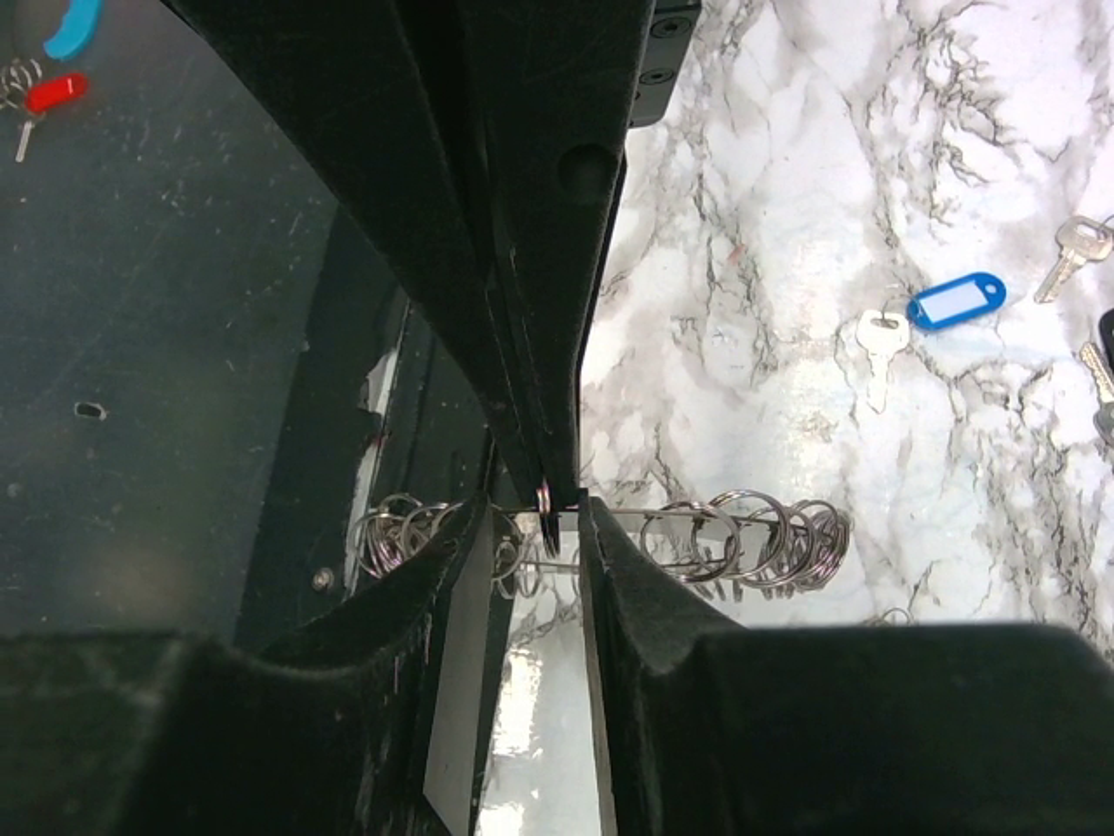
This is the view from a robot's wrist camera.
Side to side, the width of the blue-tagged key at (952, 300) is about 24 millimetres.
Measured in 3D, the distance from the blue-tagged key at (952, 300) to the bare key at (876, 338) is 42 millimetres.
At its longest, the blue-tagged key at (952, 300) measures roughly 50 millimetres.
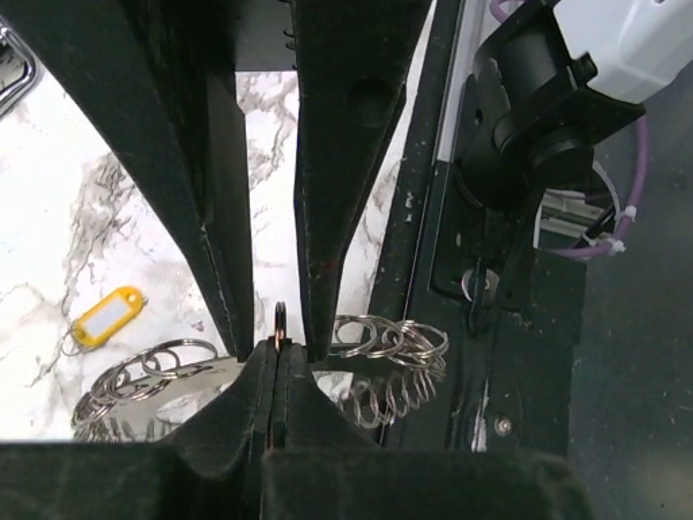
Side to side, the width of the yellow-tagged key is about 23 millimetres.
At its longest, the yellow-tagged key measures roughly 53 millimetres.
